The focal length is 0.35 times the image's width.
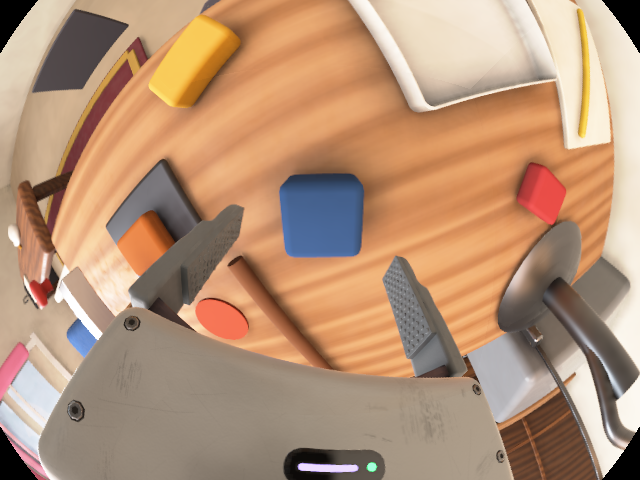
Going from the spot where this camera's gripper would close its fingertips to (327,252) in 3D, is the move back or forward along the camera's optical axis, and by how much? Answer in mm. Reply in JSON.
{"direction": "forward", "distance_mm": 47}

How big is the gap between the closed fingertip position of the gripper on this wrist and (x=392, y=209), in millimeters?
117

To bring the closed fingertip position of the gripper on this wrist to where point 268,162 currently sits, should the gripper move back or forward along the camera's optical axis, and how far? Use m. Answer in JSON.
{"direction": "forward", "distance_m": 0.061}

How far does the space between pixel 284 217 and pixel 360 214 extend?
6.2 centimetres

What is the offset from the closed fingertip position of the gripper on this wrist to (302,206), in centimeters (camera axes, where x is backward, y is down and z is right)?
(-2.9, -3.1, -1.3)

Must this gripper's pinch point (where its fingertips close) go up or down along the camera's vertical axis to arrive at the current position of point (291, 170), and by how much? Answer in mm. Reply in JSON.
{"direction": "up", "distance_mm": 72}

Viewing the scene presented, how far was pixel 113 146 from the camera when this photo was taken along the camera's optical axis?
0.623ft

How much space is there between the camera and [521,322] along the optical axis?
28.5cm

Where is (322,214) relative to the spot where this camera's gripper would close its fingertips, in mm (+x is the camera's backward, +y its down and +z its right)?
(-32, -25, 3)

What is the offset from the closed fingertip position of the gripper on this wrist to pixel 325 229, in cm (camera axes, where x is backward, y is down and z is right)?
(-3.8, -1.3, 0.6)

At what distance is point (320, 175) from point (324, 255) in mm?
71

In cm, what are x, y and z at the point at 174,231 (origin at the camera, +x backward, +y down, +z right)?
(-23.0, -1.0, -17.6)

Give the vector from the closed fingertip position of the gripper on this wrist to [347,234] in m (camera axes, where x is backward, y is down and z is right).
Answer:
(-0.039, -0.009, 0.024)

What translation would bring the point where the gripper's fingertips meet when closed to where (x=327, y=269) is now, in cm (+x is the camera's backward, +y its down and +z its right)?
(-11.5, 3.1, 1.0)

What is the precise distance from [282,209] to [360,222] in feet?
0.214

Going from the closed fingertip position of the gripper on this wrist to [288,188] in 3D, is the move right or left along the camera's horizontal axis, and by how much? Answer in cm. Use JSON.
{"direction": "left", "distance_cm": 2.3}

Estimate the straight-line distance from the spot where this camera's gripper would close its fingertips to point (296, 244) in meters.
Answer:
0.049

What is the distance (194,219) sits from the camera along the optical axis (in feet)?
0.733

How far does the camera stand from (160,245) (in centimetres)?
21.0

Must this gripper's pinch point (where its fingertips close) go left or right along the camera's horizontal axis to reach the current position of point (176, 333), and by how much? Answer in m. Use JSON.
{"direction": "left", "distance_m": 0.030}
